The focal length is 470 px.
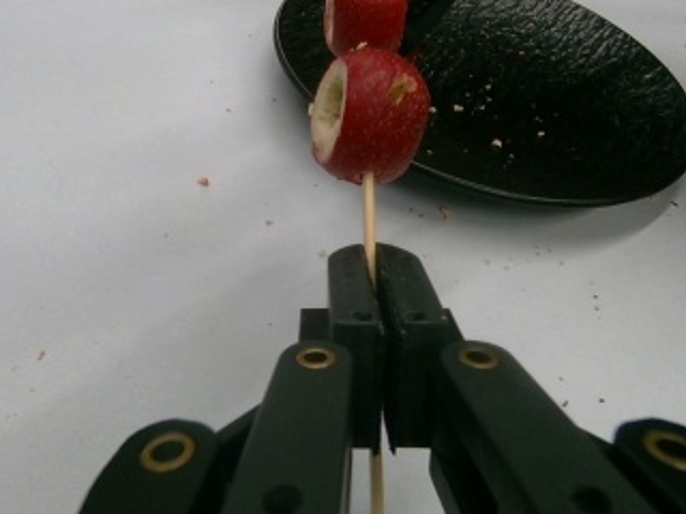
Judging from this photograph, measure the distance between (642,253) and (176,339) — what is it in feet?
0.610

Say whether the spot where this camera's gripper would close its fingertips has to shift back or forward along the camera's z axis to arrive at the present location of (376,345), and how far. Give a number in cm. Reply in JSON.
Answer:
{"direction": "back", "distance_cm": 3.5}

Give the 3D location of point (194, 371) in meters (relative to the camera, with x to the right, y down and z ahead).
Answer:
(-0.044, 0.034, 0.135)

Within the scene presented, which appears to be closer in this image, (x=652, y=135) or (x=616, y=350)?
(x=616, y=350)

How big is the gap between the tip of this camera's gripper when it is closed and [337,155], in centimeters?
3.3

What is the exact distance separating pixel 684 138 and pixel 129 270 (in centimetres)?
24.2

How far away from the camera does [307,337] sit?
8.5 centimetres

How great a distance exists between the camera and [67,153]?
17.9 centimetres

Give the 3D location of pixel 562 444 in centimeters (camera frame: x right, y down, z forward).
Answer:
(2.5, 2.1, 5.4)

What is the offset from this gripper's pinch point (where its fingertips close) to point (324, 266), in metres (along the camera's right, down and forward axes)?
(-0.011, -0.004, 0.053)

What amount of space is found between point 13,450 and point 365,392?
3.90 inches

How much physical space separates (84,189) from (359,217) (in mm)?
104

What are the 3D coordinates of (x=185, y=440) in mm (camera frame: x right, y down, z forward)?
(-20, 23, 58)

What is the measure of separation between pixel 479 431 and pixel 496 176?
0.142 meters

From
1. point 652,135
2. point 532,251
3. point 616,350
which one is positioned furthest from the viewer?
point 652,135

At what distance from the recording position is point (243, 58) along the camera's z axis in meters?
0.238

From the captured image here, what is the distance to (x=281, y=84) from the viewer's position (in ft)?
0.754

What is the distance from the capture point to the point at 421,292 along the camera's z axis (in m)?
0.087

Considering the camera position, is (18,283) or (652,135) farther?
(652,135)

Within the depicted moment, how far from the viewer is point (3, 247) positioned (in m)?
0.149

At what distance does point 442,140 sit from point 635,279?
0.312 feet

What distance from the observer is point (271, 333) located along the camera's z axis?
0.483 feet

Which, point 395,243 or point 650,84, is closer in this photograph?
point 395,243

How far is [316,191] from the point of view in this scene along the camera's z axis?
0.618 feet

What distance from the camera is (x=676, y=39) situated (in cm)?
33.9

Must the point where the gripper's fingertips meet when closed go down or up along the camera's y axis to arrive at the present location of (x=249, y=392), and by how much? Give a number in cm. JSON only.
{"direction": "down", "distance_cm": 3.2}

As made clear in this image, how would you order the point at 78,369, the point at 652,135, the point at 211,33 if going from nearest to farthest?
the point at 78,369 < the point at 652,135 < the point at 211,33
